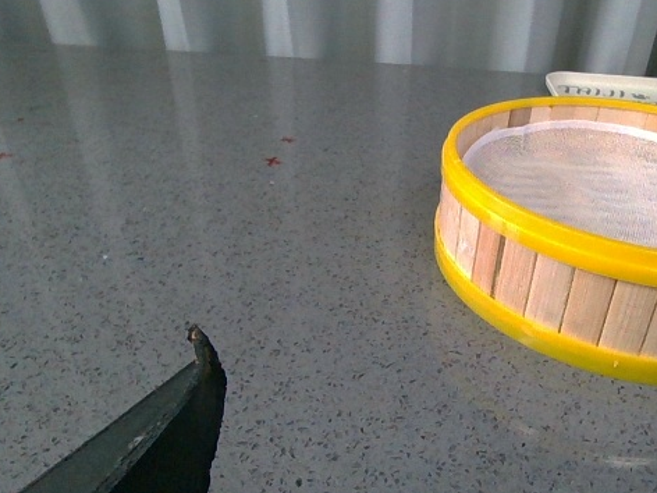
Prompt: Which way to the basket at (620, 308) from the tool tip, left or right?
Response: right

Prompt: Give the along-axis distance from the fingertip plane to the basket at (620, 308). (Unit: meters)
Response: 0.112

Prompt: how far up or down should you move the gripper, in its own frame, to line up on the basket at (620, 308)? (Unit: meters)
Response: 0.066 down

